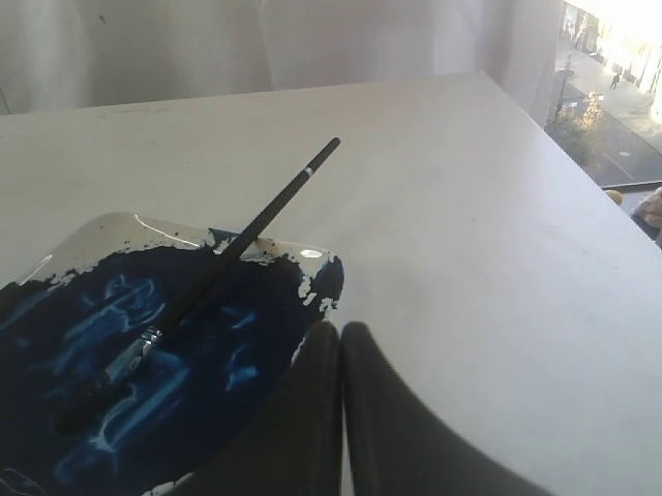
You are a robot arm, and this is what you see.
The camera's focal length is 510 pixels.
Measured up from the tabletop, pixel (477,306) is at 0.0 centimetres.
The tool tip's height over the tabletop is 15.3 centimetres.
